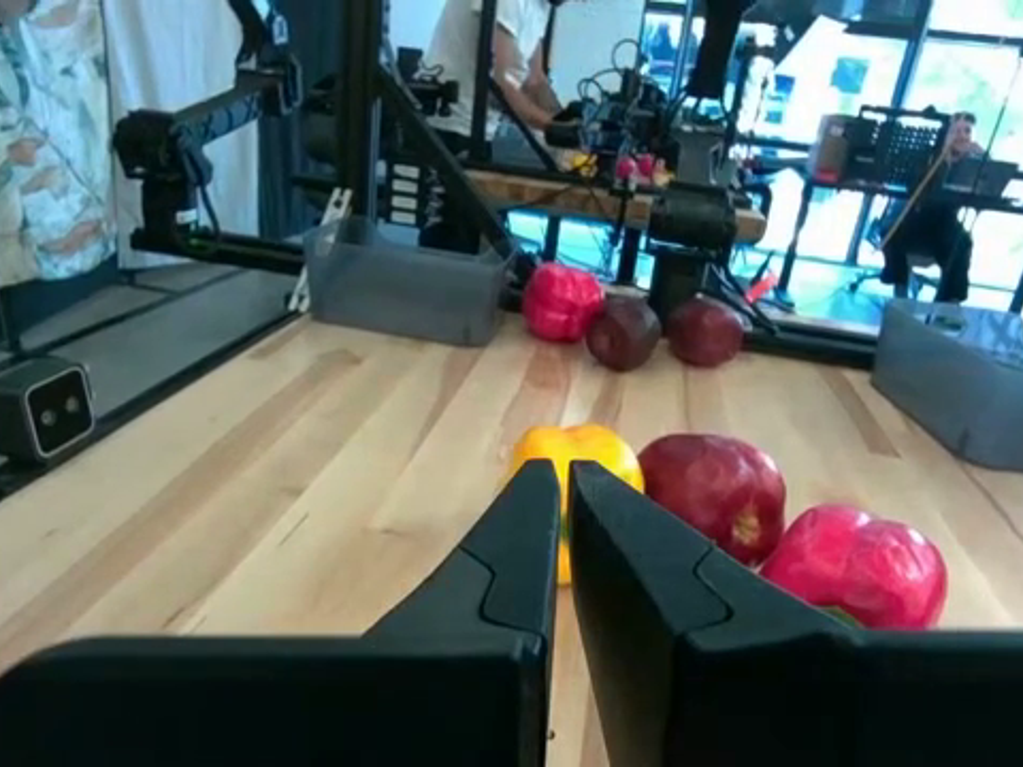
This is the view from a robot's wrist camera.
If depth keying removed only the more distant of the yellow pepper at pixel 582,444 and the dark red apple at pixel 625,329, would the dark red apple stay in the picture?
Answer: No
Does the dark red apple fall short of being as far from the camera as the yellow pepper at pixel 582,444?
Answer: No
